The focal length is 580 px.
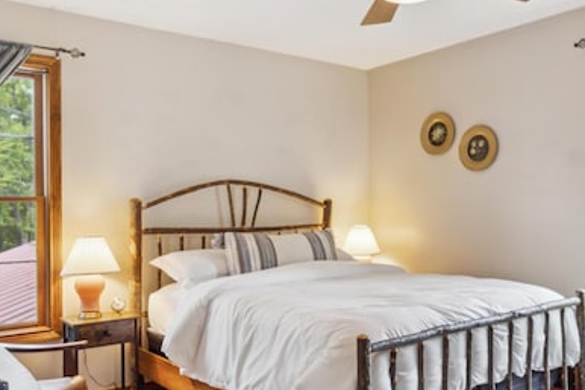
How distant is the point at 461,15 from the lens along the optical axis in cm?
400

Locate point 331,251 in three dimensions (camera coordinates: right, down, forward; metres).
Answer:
(0.30, 0.43, 4.38)

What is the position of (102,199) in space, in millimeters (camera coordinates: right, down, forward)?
(-1291, 38, 4025)

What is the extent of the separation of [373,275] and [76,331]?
189 centimetres

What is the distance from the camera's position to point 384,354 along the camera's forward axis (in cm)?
226

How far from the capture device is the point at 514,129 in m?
4.24

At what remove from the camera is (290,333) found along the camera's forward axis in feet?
8.30

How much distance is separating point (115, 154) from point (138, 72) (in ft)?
2.01

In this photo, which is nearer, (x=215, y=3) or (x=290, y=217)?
(x=215, y=3)

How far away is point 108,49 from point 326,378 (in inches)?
114

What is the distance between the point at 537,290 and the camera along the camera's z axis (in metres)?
3.13

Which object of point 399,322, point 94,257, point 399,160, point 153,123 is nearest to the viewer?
point 399,322

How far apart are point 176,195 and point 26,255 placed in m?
1.07

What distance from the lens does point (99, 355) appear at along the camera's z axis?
3.93 metres

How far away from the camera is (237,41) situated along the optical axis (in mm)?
4623

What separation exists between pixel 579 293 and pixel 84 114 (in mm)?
3265

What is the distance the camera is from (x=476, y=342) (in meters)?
2.62

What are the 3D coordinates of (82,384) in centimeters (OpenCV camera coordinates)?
(-105, 96, 290)

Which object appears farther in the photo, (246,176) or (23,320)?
(246,176)

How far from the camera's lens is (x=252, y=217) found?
15.4 ft

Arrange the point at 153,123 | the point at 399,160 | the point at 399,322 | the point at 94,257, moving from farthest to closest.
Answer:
the point at 399,160 → the point at 153,123 → the point at 94,257 → the point at 399,322

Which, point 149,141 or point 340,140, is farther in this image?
point 340,140

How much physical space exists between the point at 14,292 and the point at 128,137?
1.26 meters
